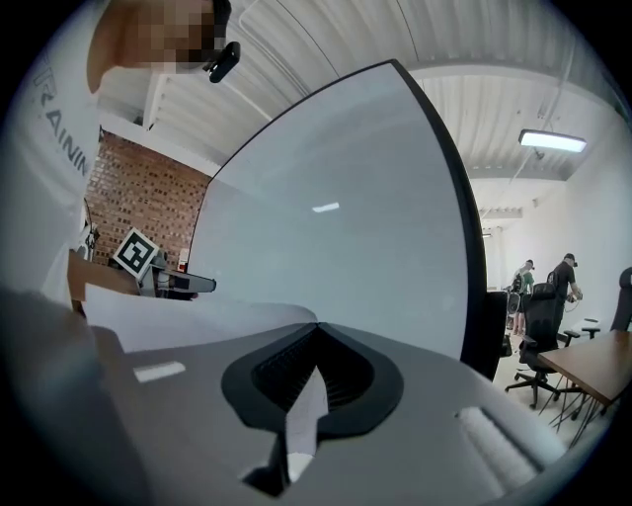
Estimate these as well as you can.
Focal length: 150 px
Operator: The point at (209,217) is how far from the camera? [cm] Answer in JSON.
Robot: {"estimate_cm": 62.3}
Operator: closest to cam between the point at (434,310) and the point at (367,264)? Answer in JSON.
Robot: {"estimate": "point at (434,310)"}
Operator: Does the gap between the lens and the point at (293,131) exceed 83 cm? Answer in JSON.
Robot: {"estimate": false}
Operator: What's the camera depth reading for the point at (359,209)? [cm] Answer in JSON.
Robot: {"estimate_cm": 19.0}
